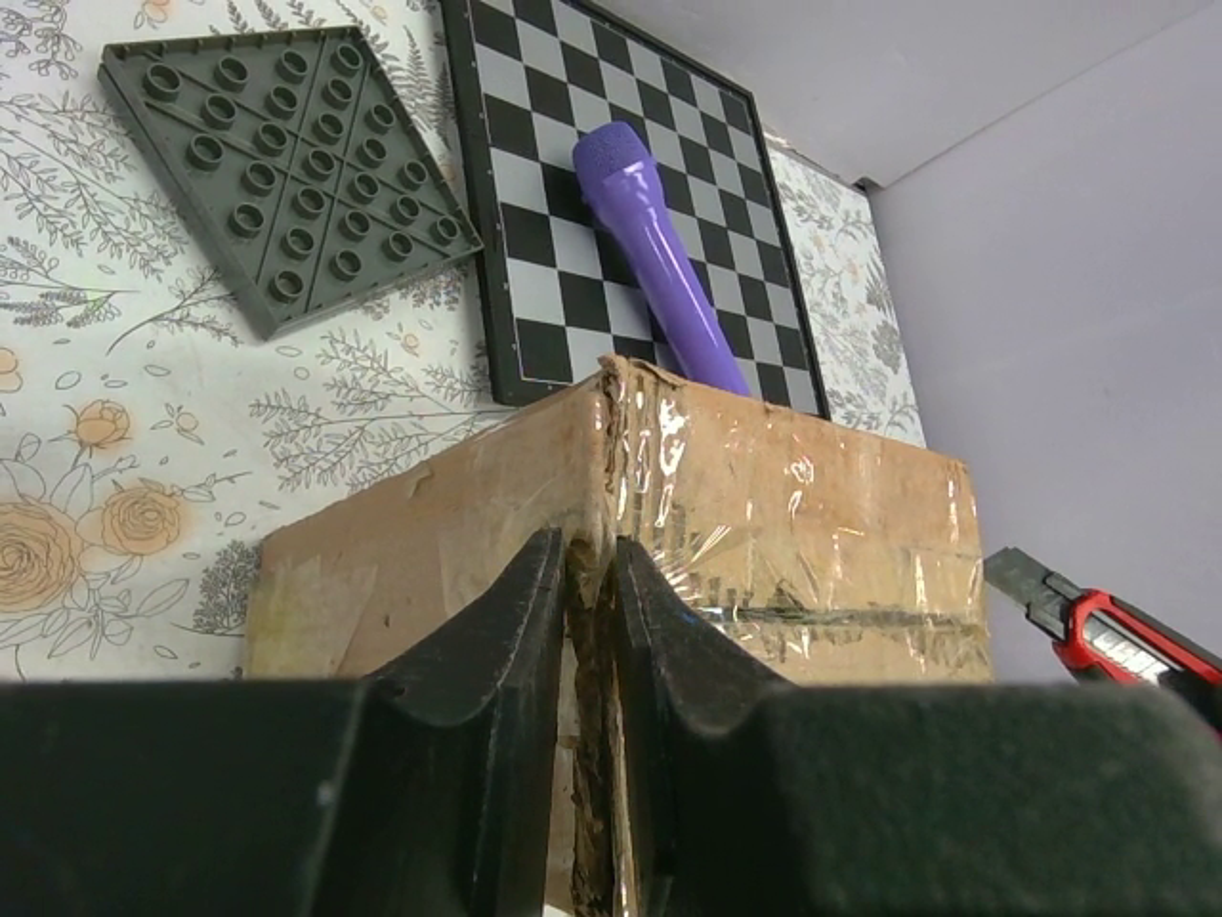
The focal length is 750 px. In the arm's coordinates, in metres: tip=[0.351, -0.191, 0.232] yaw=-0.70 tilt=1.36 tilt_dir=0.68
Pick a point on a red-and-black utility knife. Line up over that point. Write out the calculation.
Red-and-black utility knife: pixel (1104, 639)
Where the gripper would land: (380, 623)
Error right in the image ~ 0.205 m
Error up in the image ~ 0.004 m
Image right, in the arm's axes = (cos(yaw), sin(yaw)) = (cos(-0.70), sin(-0.70)) = (0.765, -0.644)
Image up, in the arm's axes = (-sin(yaw), cos(yaw)) = (0.644, 0.765)
Move = error right * image right + error up * image up = 0.205 * (0.765, -0.644) + 0.004 * (0.644, 0.765) = (0.159, -0.129) m
Goal = tip + move = (0.351, -0.191) + (0.159, -0.129) = (0.510, -0.320) m
Length of the move = sqrt(0.159**2 + (-0.129)**2) = 0.205 m
Lined up before moving (within 0.02 m)? 0.205 >= 0.02, so no
